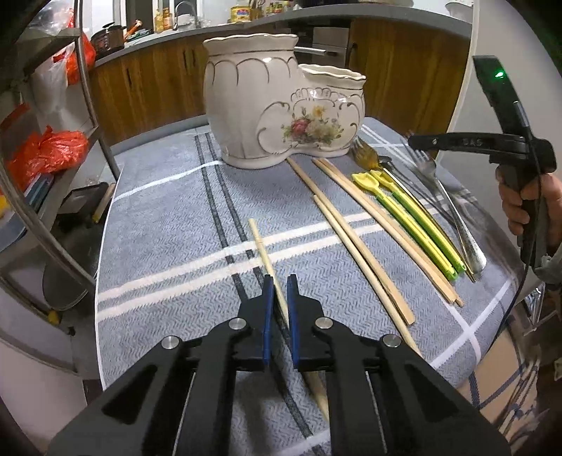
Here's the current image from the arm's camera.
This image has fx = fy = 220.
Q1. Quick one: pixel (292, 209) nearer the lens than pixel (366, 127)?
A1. yes

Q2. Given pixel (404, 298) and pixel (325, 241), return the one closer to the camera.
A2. pixel (404, 298)

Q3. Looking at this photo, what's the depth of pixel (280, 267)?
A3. 14.1 centimeters

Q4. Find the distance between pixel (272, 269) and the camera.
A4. 14.0 centimeters

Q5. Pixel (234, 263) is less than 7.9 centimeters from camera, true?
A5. no

